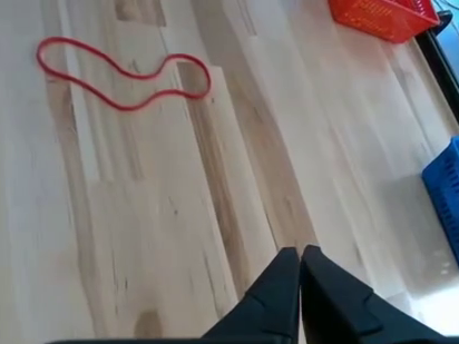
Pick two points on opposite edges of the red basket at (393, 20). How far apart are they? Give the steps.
True size ~ 14.1 cm
Edges: (337, 21), (438, 21)
Apparent size = 438 - 337 = 101 px
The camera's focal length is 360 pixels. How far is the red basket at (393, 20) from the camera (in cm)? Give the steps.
Distance from the camera = focal length * true size / apparent size = 360 * 14.1 / 101 = 50.3 cm
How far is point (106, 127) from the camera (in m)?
0.266
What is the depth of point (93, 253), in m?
0.228
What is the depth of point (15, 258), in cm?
20.7
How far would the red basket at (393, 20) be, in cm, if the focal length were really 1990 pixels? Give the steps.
Distance from the camera = focal length * true size / apparent size = 1990 * 14.1 / 101 = 277.8 cm
